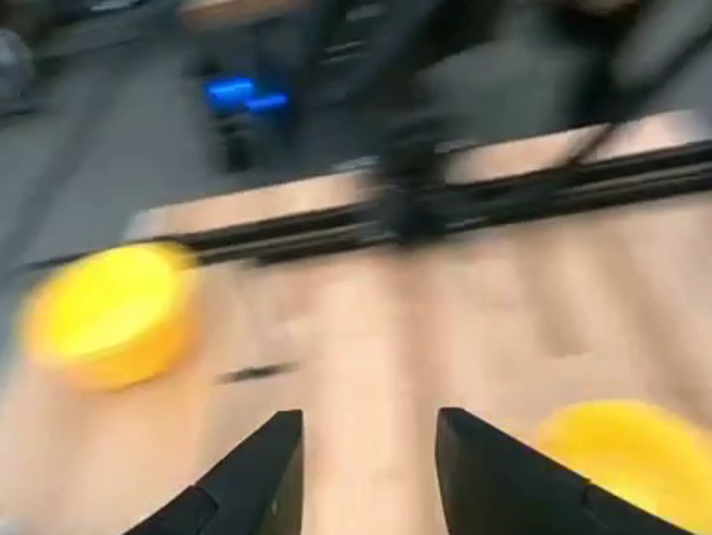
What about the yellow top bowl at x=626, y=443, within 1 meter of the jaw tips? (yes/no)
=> Yes
